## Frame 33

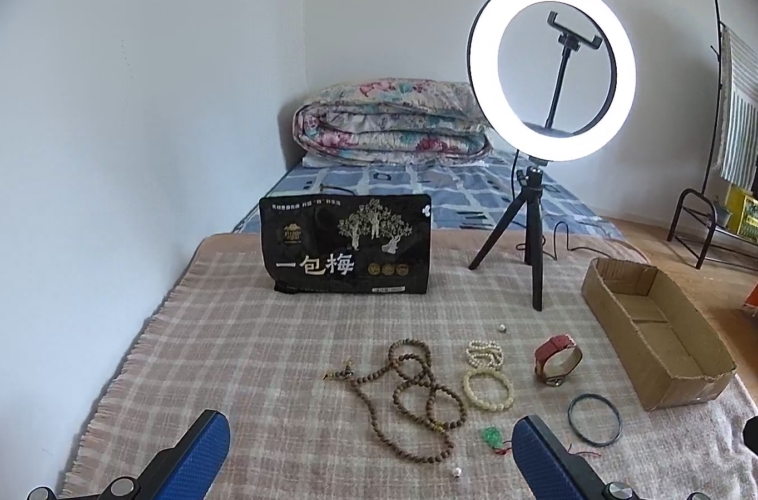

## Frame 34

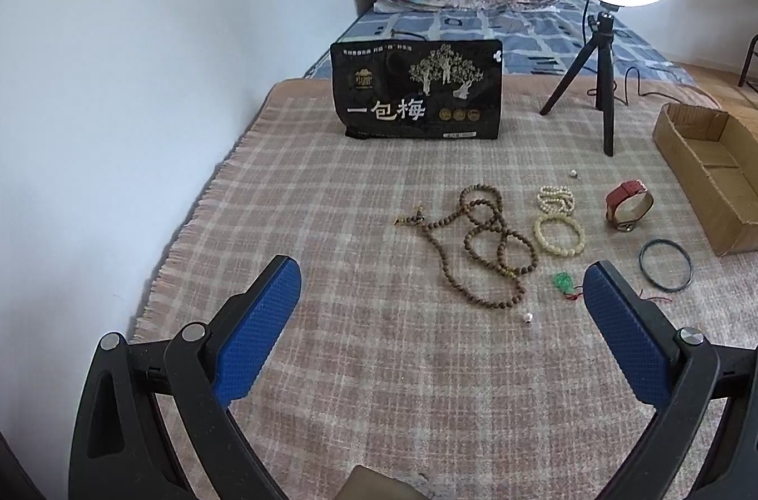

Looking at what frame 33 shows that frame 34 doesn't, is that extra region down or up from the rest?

Up.

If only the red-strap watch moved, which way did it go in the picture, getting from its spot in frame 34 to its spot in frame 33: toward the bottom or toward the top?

Toward the bottom.

